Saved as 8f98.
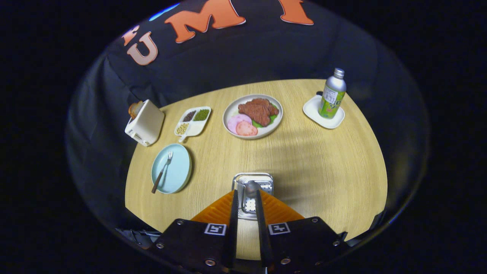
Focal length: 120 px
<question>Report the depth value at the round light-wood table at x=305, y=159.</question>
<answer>About 30.8 cm.</answer>
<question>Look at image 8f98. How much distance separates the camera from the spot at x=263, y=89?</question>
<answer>About 51.2 cm.</answer>
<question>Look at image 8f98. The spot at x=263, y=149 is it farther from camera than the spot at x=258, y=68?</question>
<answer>Nope.</answer>
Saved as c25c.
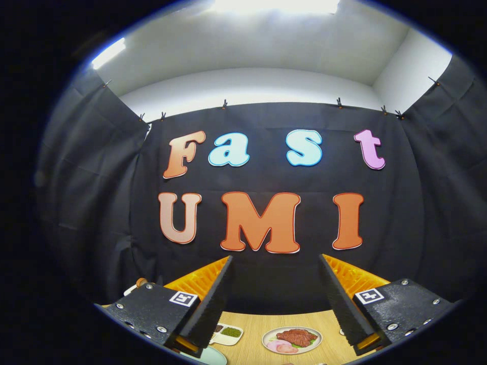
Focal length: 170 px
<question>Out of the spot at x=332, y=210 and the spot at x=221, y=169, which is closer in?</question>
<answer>The spot at x=332, y=210.</answer>
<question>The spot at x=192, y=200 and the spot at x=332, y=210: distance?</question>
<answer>About 70.2 cm.</answer>
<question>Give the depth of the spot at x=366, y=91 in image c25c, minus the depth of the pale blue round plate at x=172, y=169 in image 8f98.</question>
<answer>73.9 cm.</answer>
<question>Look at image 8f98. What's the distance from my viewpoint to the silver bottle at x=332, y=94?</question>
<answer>About 26.4 cm.</answer>
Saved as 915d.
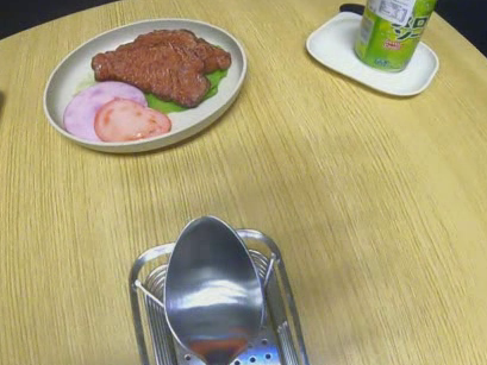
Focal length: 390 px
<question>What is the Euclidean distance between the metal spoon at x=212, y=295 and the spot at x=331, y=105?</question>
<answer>About 27.8 cm.</answer>
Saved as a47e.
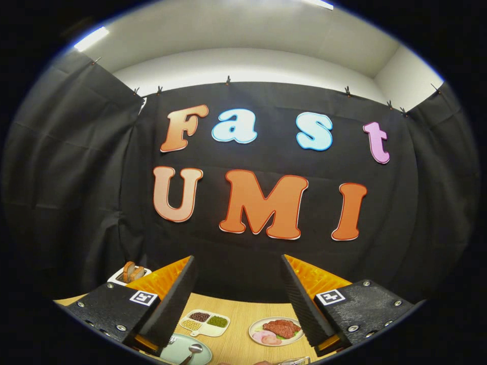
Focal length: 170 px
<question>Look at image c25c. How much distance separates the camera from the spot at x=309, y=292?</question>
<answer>About 55.9 cm.</answer>
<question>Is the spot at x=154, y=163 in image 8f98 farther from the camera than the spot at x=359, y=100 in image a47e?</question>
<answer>Nope.</answer>
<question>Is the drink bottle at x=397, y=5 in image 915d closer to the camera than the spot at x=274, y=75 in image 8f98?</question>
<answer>Yep.</answer>
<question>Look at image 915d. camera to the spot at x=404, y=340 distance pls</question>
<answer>About 24.9 cm.</answer>
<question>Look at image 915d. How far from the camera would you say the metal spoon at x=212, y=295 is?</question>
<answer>About 15.2 cm.</answer>
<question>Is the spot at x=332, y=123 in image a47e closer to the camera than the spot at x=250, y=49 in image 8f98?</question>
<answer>Nope.</answer>
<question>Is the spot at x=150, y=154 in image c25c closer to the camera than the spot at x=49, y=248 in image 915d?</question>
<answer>Nope.</answer>
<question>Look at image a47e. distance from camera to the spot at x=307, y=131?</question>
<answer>About 74.1 cm.</answer>
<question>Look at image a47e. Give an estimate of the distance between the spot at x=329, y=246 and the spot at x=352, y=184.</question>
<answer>About 34.1 cm.</answer>
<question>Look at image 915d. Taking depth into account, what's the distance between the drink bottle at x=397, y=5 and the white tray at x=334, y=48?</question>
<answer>About 10.8 cm.</answer>
